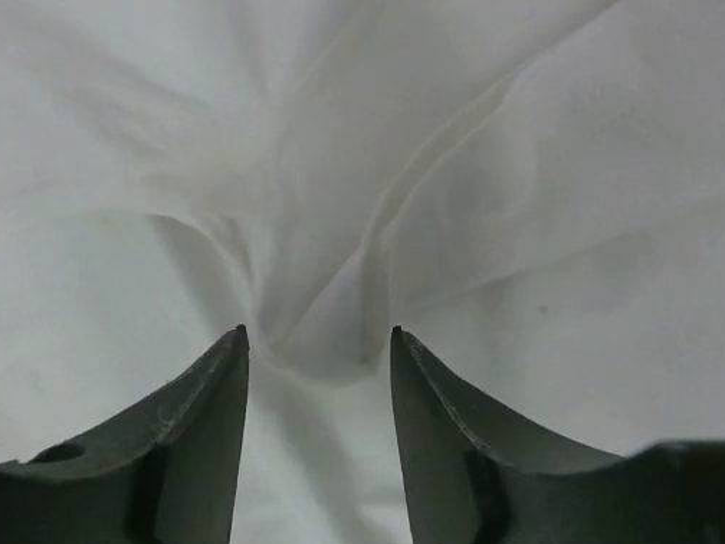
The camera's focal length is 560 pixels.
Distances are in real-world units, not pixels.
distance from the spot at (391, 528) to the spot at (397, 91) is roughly 128 millimeters
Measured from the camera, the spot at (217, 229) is 162 millimeters away.
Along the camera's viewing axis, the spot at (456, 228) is 153 millimeters out.
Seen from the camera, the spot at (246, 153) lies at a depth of 158 millimeters.
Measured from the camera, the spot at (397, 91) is 149 millimeters away.
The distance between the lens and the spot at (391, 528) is 172 millimeters.
